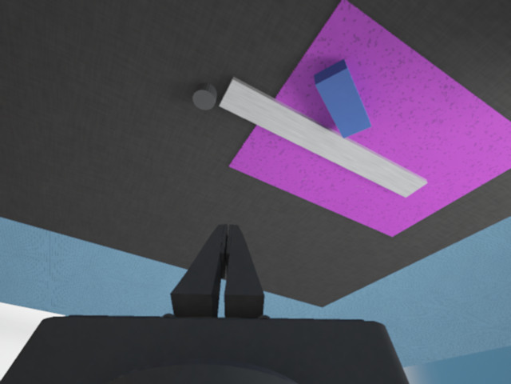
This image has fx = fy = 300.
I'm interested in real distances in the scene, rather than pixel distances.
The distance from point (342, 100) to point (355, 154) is 8.4 centimeters.
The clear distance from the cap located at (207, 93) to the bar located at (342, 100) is 9.6 centimeters.
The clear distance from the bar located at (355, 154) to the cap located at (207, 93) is 0.5 centimeters.
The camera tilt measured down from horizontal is 42°.
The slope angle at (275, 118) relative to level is 0°.
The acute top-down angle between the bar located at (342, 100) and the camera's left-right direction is 57°.
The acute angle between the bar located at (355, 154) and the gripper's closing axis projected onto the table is 26°.
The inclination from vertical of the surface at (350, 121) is 90°.
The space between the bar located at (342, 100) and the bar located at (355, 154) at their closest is 0.6 centimeters.
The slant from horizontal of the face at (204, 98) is 0°.
